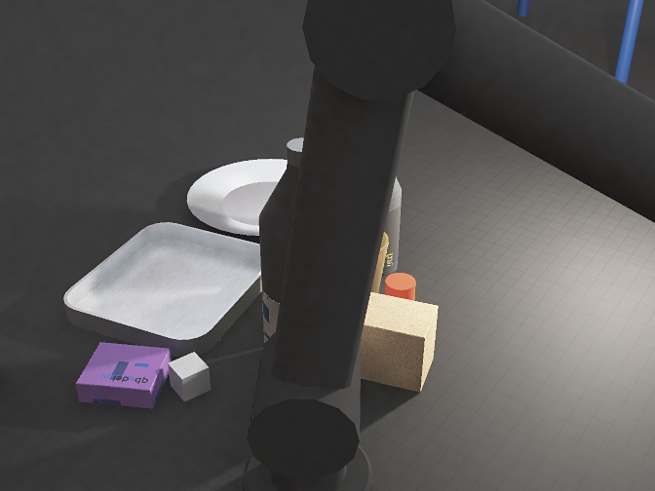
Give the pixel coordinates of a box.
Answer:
(124,375)

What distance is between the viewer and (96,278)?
3.648ft

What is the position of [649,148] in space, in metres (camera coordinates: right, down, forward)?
(0.216, -0.065, 0.552)

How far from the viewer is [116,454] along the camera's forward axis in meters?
0.870

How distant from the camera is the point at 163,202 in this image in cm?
131.7

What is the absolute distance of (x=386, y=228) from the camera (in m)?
1.104

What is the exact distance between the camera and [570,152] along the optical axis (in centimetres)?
56.0

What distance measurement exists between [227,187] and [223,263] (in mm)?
214

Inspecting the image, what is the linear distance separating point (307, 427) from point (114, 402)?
1.033 ft

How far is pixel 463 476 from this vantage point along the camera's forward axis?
842 mm

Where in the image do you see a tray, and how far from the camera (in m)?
[169,288], 1.114 m

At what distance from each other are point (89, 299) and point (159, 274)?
3.90 inches

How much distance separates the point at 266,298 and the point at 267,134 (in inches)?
28.78

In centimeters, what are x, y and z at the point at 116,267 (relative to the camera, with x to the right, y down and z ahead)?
(-28.7, 3.0, 114.9)

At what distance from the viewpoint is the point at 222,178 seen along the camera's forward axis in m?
1.356

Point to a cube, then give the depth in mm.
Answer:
[189, 376], 923 mm

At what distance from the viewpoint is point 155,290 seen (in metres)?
1.110
